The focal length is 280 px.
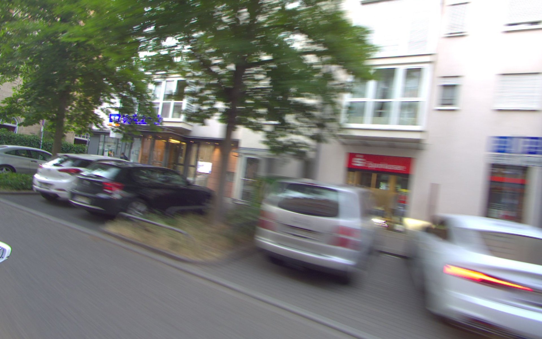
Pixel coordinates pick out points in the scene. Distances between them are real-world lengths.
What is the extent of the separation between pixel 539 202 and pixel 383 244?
5.62 metres

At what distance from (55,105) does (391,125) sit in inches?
468

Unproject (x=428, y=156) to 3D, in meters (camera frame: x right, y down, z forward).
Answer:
(6.04, -0.77, 10.78)

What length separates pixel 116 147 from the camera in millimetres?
19397

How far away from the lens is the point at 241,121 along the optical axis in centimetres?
819

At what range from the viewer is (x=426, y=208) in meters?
10.7

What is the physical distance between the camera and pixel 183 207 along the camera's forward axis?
8130 mm

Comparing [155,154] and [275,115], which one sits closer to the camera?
[275,115]

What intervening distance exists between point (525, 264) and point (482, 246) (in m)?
0.45

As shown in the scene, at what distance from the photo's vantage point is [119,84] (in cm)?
1027

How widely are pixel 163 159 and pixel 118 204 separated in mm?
12669

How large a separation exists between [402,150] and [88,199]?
10728mm

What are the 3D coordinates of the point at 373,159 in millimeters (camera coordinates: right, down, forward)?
(4254, -708, 11677)

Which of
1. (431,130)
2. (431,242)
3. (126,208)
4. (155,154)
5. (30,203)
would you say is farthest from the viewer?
(155,154)

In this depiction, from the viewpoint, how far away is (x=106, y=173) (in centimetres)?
708

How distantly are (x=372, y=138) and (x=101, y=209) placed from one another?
9590mm

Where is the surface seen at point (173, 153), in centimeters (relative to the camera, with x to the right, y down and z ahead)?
(-599, -136, 1696)

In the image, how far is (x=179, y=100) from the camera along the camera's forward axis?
8372 mm

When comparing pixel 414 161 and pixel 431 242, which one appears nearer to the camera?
pixel 431 242

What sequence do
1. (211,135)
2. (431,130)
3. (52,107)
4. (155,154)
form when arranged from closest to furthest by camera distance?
1. (52,107)
2. (431,130)
3. (211,135)
4. (155,154)

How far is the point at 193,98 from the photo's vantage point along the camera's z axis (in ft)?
27.1

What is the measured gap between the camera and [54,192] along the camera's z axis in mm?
7592
